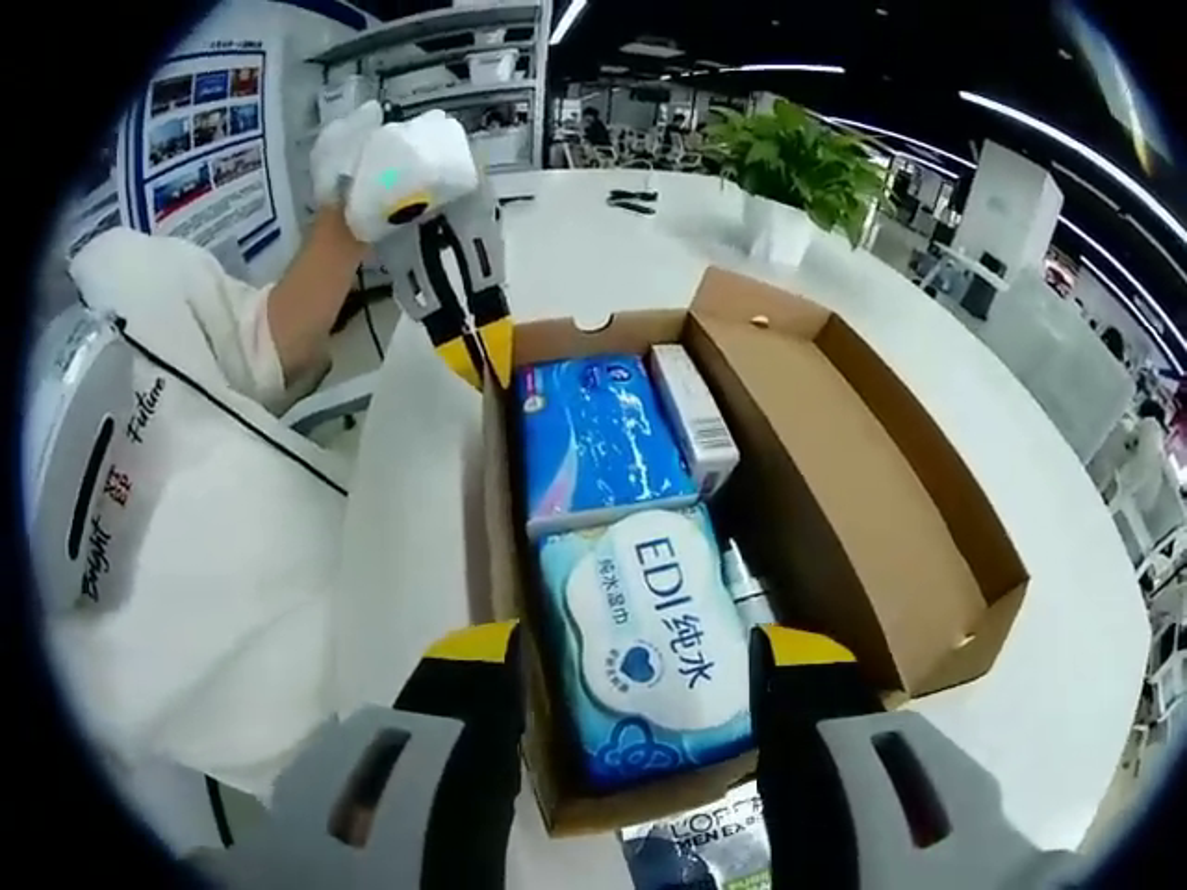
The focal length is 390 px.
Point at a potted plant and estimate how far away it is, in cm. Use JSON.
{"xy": [809, 175], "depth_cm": 48.5}
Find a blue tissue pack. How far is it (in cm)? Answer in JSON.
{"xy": [603, 458], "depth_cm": 22.5}
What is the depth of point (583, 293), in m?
0.49
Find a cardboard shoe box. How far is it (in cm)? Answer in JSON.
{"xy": [872, 533], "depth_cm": 17.8}
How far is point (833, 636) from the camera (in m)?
0.16
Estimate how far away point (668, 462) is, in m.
0.23
